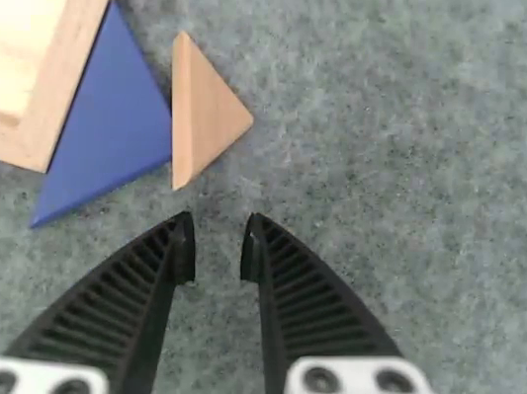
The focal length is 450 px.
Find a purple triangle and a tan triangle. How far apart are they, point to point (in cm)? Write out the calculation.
Purple triangle: pixel (107, 122), depth ≈ 12.7 cm
Tan triangle: pixel (200, 113), depth ≈ 12.5 cm
Difference across the image ≈ 2.7 cm
Depth difference = 12.7 − 12.5 = 0.2 cm
Total distance = √(difference across the image² + depth difference²) = √(2.7² + 0.2²) = 2.7 cm
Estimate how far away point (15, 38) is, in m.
0.127
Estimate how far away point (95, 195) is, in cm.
12.7
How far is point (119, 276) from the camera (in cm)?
10.2
